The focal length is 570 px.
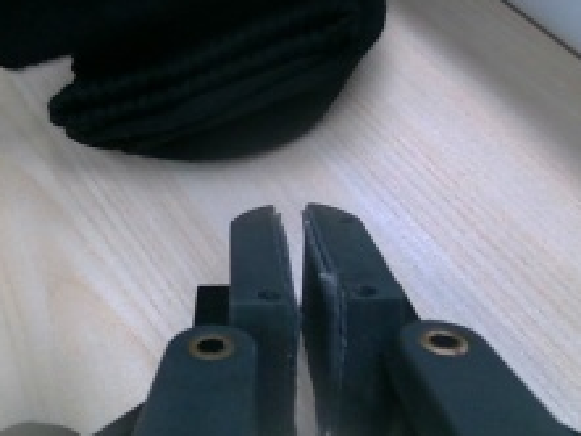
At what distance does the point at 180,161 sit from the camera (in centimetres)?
14.6

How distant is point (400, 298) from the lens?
0.07m

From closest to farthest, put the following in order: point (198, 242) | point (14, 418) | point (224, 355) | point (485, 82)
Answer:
1. point (224, 355)
2. point (14, 418)
3. point (198, 242)
4. point (485, 82)

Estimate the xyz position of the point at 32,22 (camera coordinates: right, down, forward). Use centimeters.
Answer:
(-5.7, -4.3, 12.1)

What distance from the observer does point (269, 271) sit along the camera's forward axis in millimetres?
81

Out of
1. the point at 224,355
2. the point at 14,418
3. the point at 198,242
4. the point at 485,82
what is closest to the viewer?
the point at 224,355

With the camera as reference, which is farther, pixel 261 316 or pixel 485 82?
pixel 485 82

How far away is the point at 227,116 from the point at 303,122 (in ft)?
0.07

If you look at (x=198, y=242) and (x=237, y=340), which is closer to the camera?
(x=237, y=340)

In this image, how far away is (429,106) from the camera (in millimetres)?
152

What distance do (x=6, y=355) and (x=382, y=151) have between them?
0.331ft

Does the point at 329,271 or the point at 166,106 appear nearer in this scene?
the point at 329,271

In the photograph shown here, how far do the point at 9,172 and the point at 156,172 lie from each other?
4.0 centimetres

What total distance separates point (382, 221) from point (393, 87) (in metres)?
0.04

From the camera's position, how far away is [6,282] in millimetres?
130

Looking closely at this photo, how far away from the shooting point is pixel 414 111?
0.15 m

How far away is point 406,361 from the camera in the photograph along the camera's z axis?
6.8 centimetres

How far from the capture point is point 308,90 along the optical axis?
0.14 meters

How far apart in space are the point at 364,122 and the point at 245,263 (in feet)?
0.26

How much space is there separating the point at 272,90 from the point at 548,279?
75 mm

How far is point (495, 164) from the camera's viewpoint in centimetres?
14.3

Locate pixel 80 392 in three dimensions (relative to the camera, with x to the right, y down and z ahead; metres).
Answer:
(-0.044, 0.037, 0.117)

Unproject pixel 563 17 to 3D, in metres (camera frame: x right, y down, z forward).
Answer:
(0.069, -0.051, 0.151)
